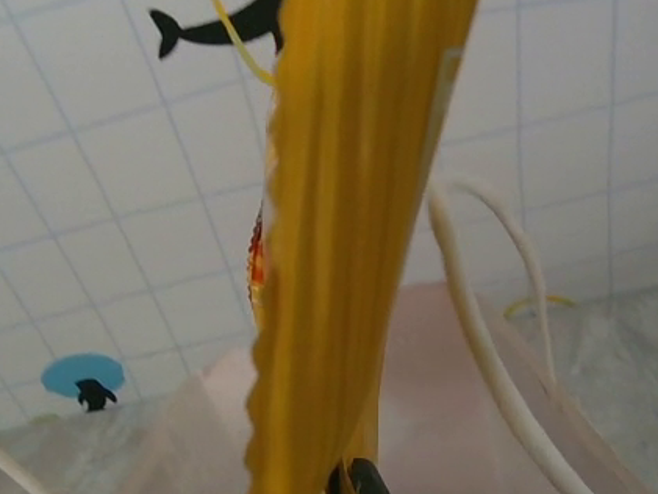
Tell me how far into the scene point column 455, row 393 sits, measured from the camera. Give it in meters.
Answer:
Roughly 0.256 meters.
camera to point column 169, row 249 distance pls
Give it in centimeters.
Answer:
It's about 55.8 centimeters away.
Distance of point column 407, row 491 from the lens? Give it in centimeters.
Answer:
Maybe 28.4 centimeters.
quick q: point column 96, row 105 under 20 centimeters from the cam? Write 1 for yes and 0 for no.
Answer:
0
